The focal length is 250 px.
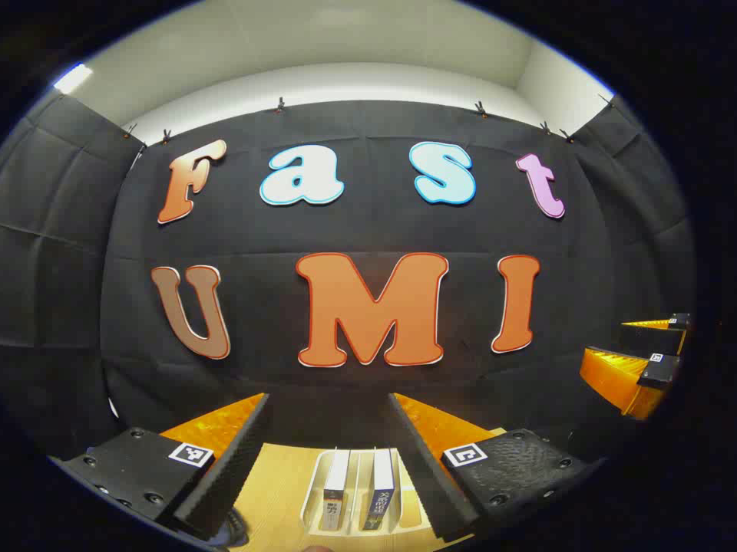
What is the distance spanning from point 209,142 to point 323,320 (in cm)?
76.2

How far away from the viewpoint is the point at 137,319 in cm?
50.8

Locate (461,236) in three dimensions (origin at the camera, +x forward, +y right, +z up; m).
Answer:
(0.585, 0.239, 0.113)

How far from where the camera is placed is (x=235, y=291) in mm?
547

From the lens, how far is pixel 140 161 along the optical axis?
1.814 ft

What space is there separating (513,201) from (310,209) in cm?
56.7

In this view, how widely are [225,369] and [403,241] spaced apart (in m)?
0.620

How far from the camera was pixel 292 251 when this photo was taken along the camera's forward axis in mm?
560

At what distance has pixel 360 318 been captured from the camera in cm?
55.6

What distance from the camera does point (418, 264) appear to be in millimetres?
562

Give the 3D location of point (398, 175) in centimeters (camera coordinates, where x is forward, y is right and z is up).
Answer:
(59.1, 8.6, 29.5)

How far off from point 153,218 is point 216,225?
29.7cm

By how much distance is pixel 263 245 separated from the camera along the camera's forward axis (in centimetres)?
55.5

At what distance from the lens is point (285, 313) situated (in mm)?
558

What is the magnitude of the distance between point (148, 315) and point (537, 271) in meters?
1.166

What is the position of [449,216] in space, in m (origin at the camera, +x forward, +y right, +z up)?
(0.586, 0.210, 0.170)

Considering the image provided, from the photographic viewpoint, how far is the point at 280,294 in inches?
21.89

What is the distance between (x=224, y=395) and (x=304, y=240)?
58.7 centimetres
